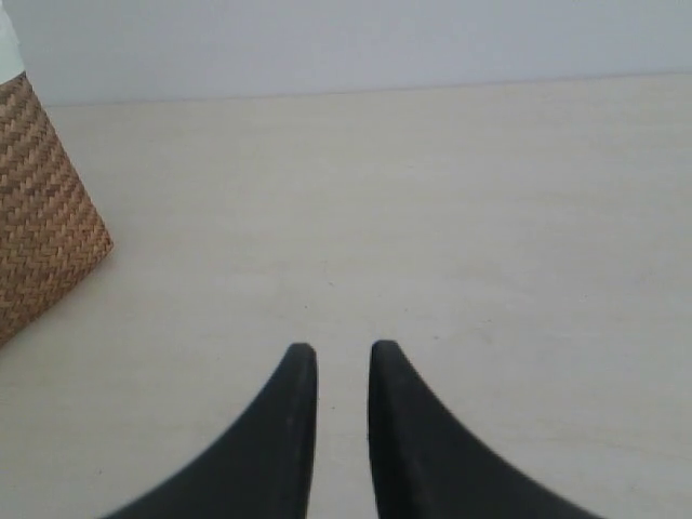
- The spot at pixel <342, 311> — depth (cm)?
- 37.1 centimeters.
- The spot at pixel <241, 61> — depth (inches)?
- 26.4 inches.
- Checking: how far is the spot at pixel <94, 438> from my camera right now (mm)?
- 315 millimeters.
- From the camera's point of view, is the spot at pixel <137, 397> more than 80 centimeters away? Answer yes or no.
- No.
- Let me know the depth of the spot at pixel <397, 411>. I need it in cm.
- 8.7 centimeters.
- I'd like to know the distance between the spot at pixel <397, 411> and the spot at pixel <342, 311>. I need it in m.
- 0.285 meters.
